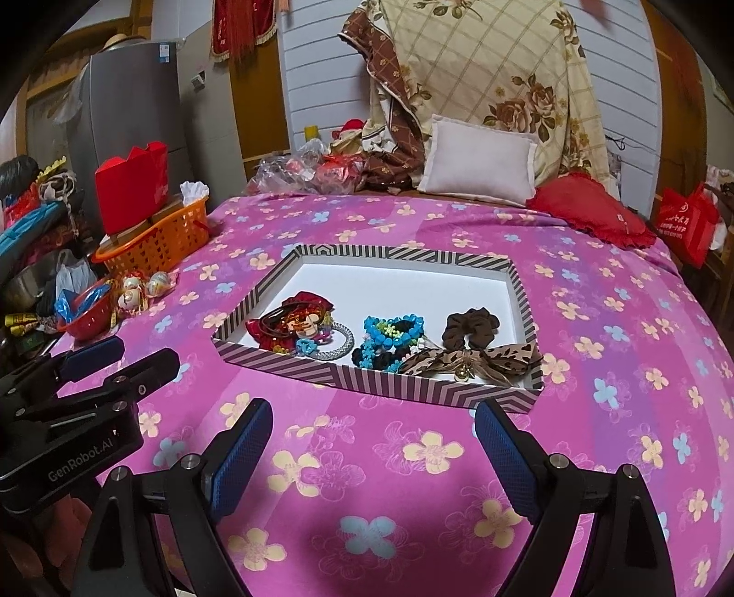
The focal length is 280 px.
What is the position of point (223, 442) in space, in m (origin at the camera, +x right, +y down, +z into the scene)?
(-0.048, 0.038, 0.079)

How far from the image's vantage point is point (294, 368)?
0.259 meters

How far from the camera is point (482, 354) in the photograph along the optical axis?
247 millimetres

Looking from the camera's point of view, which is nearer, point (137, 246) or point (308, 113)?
point (137, 246)

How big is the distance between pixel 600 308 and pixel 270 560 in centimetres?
49.6

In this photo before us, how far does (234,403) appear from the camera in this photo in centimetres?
25.4

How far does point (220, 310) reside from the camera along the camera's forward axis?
38.4cm

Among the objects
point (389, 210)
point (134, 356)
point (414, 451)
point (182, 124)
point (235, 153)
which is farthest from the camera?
point (235, 153)

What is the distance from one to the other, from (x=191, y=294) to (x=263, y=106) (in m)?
1.238

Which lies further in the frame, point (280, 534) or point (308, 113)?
point (308, 113)

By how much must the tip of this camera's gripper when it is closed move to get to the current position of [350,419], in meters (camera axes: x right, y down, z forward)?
(-0.017, 0.044, 0.108)

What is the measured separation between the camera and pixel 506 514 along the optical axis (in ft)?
0.514

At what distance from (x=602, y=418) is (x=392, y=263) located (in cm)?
34.3

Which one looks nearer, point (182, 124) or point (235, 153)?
point (182, 124)

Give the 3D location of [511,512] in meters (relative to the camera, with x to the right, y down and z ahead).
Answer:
(0.105, 0.137, 0.157)

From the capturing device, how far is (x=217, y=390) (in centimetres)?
26.8

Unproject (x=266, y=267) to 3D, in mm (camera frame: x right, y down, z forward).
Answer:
(-182, -104, 470)

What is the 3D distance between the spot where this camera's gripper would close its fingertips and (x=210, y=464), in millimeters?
78

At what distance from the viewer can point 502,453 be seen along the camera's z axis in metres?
0.085

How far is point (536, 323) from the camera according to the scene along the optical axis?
310mm

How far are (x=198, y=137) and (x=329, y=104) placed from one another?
92.4 centimetres

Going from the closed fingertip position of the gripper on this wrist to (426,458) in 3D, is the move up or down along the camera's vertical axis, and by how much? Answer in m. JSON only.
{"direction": "down", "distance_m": 0.067}

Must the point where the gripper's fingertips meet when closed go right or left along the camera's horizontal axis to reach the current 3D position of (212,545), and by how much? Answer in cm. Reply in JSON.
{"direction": "left", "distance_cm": 3.6}

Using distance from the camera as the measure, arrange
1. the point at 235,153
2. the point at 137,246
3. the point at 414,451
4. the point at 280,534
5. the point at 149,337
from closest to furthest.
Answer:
the point at 280,534
the point at 414,451
the point at 149,337
the point at 137,246
the point at 235,153

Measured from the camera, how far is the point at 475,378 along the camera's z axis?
255 millimetres

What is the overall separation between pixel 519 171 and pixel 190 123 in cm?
185.2

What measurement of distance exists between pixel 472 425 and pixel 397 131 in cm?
102.0
